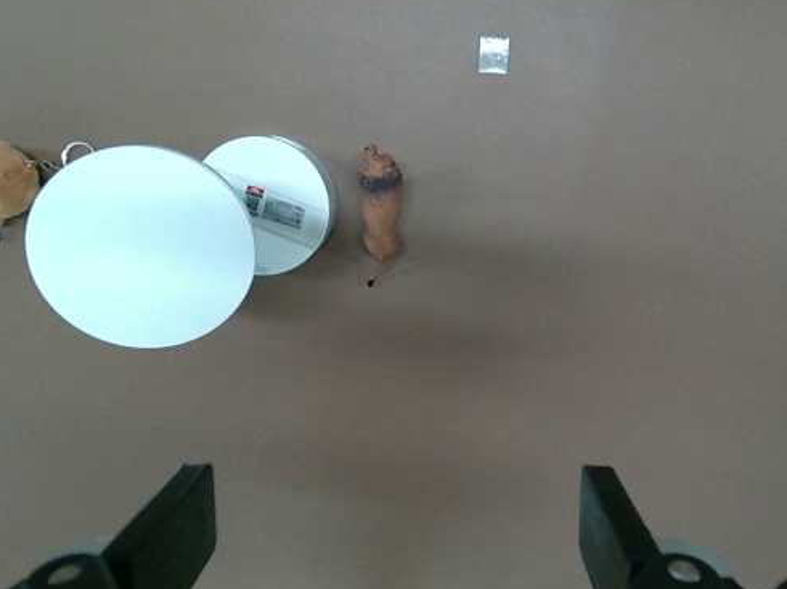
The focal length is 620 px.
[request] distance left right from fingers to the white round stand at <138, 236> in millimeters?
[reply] That's 152 mm left.
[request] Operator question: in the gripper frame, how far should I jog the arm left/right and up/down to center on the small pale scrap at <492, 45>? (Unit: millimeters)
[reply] Shift 55 mm right and 198 mm up.
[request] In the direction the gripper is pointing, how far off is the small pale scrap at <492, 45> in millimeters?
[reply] 379 mm.
